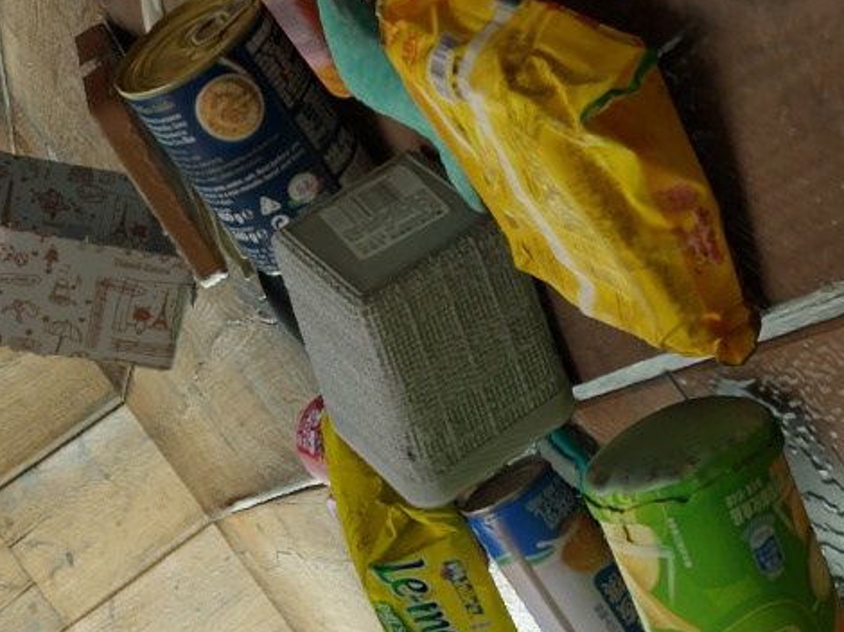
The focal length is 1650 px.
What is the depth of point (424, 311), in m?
0.659
